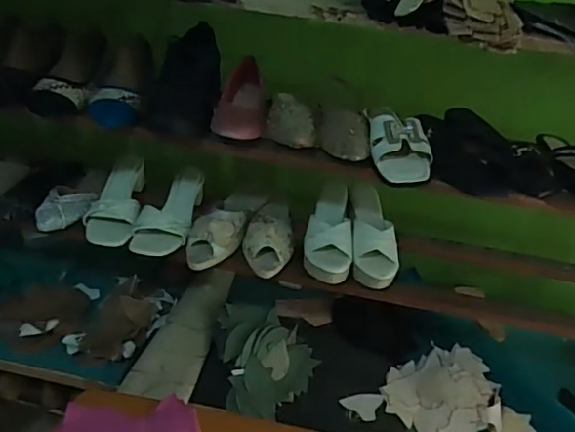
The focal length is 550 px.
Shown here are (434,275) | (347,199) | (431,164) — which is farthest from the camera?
(434,275)

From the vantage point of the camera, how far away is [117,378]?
1047 mm

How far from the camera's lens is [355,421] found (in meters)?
1.003

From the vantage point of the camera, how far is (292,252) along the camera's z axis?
0.950m

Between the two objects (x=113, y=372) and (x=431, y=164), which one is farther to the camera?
(x=113, y=372)

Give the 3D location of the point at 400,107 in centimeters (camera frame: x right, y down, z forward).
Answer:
(23.0, -22.1, 111.9)

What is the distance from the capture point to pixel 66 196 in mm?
972

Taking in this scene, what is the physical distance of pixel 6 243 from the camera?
3.970 ft

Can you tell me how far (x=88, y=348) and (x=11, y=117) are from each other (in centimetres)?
47.9

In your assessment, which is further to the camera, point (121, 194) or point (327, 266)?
point (121, 194)

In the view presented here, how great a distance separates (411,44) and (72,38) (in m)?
0.621

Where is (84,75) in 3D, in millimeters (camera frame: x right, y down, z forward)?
(-319, -220, 850)

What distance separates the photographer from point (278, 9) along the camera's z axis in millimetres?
719

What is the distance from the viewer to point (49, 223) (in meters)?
0.944

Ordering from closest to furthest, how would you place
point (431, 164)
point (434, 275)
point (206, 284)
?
1. point (431, 164)
2. point (206, 284)
3. point (434, 275)

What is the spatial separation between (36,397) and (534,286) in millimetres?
1138

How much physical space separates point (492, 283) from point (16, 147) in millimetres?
1056

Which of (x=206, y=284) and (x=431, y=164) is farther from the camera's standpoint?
(x=206, y=284)

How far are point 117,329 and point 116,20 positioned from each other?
0.582 metres

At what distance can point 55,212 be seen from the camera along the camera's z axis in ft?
3.128

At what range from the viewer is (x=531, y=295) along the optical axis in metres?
1.207

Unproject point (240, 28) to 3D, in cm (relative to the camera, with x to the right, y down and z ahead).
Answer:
(-9.4, -37.4, 109.3)

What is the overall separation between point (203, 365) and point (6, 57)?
0.620m
